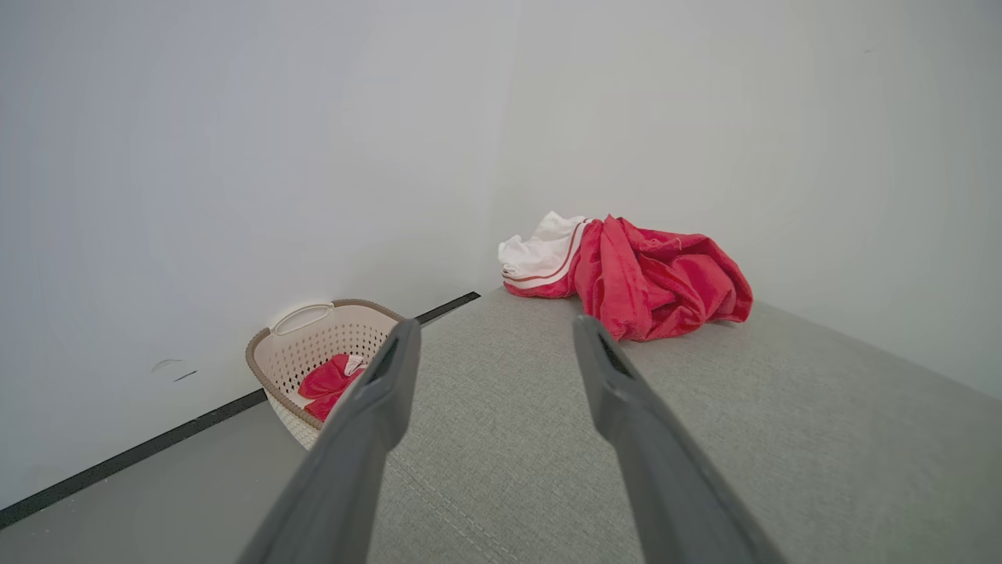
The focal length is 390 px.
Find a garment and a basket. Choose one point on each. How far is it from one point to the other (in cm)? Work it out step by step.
Garment: pixel (686, 296), depth ≈ 36.2 cm
Basket: pixel (349, 323), depth ≈ 75.0 cm
Gap in the image plane ≈ 47.5 cm
Depth gap = 75.0 - 36.2 = 38.8 cm
Total distance = √(gap in the image plane² + depth gap²) = √(47.5² + 38.8²) = 61.3 cm
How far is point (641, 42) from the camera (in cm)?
62.6
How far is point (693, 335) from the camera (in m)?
0.392
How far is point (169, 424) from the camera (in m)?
0.539
